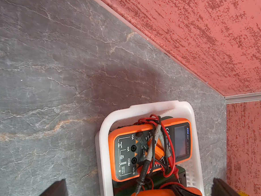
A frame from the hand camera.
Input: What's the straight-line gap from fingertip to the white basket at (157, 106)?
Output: approx. 8.0 inches
